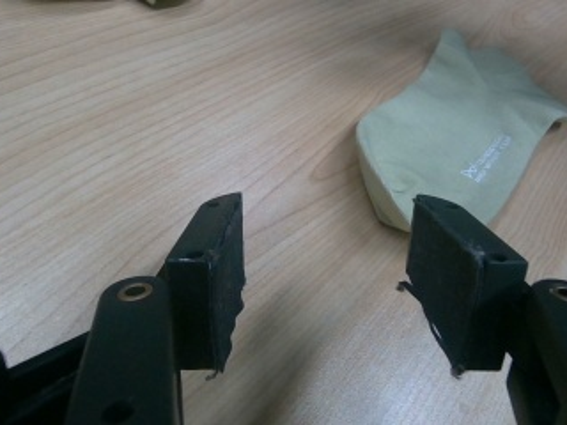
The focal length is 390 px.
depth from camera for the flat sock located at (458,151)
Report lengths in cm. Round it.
20 cm
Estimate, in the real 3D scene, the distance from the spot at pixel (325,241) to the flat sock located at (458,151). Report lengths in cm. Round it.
10 cm
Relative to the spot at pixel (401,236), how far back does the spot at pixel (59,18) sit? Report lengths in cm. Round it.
3 cm
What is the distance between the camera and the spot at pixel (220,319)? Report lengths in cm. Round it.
8 cm
